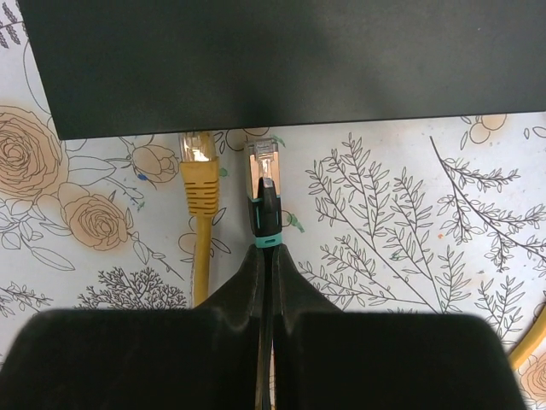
What's the depth to pixel <212, 43>? No need to be exact. Answer: I'd say 10 centimetres.
What's the depth to pixel <357, 171>? No need to be exact. Answer: I'd say 14 centimetres.
What's the depth to pixel <138, 352>? No need to be exact. Answer: I'd say 3 centimetres.
What's the depth to pixel <2, 94>? No need to be exact. Answer: I'd say 13 centimetres.
What's the depth to pixel <267, 212>? No need to be exact. Answer: I'd say 13 centimetres.
